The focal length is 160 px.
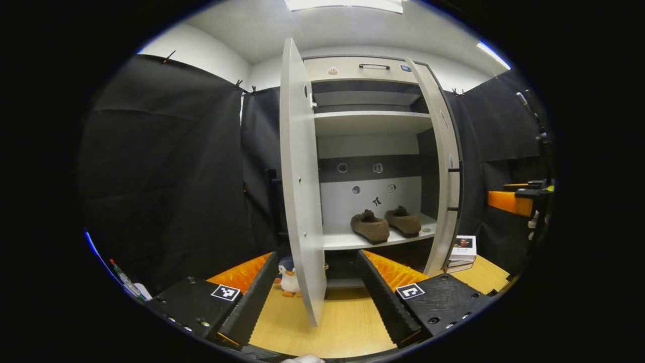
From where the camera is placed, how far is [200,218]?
0.61 metres

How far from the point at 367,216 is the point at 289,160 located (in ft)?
1.42

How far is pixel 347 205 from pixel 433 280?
62.6 cm

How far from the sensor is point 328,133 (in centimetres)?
60.2

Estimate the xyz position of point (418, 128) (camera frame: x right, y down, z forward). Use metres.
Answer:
(0.380, -0.241, 0.513)

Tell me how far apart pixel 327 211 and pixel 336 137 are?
36.6 cm

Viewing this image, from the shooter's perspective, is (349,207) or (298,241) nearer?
(298,241)

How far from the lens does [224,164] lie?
78.1 centimetres

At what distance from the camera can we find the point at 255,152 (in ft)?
3.07

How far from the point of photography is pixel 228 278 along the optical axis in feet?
0.28

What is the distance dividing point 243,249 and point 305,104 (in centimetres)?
97.4

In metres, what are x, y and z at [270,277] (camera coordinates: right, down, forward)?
(-0.046, 0.098, 0.118)

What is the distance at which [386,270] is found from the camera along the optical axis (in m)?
0.11

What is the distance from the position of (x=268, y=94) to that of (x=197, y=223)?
39.50 inches

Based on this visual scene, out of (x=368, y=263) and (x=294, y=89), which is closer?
(x=368, y=263)

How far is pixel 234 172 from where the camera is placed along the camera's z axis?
85.5 cm

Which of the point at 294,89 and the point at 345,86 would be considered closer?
the point at 294,89

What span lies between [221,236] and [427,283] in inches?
36.85

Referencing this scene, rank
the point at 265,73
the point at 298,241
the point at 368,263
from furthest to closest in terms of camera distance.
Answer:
1. the point at 265,73
2. the point at 298,241
3. the point at 368,263

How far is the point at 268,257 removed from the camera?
0.451 ft

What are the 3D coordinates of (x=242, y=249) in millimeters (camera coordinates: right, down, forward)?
(-495, 477, 844)

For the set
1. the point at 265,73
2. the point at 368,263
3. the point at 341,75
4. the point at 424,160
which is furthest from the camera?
the point at 265,73

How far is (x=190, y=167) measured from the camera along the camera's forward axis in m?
0.57
